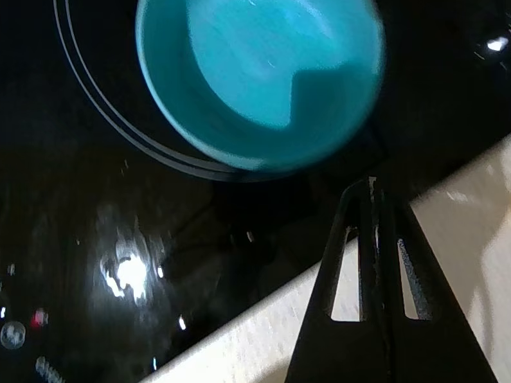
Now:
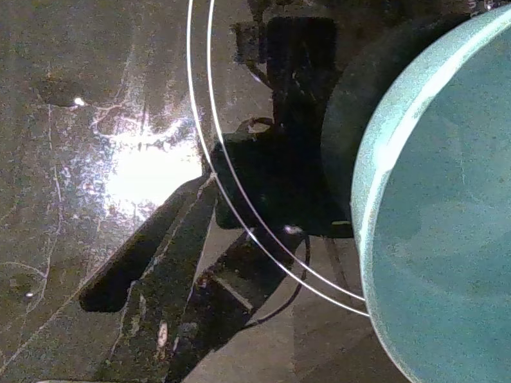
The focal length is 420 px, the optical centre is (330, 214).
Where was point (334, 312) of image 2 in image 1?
[197, 185]
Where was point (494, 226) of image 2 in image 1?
[271, 101]
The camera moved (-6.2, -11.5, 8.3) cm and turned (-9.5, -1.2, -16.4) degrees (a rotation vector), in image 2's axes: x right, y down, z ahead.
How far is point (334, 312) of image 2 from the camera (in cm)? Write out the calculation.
Match in image 1: (197, 185)
Lens distortion: small
Without the rotation = (197, 185) rotated by (9.5, 1.2, 16.4) degrees = (226, 78)
Shift in y = 78 − 312 = -234 px
Pixels from centre = 78 − 214 = -136 px
Depth = (focal length × move down − pixels from centre × move ahead) ÷ shift = (420 × (-11.5) − (-136) × 8.3) ÷ (-234) = (-4830 − (-1128.8)) ÷ (-234) = -3701.2 ÷ (-234) = 15.8 cm
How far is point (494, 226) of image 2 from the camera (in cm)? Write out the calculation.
Match in image 1: (271, 101)
Lens distortion: small
Without the rotation = (271, 101) rotated by (9.5, 1.2, 16.4) degrees = (323, 11)
Shift in y = 11 − 226 = -215 px
Pixels from centre = 11 − 214 = -203 px
Depth = (focal length × move down − pixels from centre × move ahead) ÷ shift = (420 × (-11.5) − (-203) × 8.3) ÷ (-215) = (-4830 − (-1684.9)) ÷ (-215) = -3145.1 ÷ (-215) = 14.6 cm
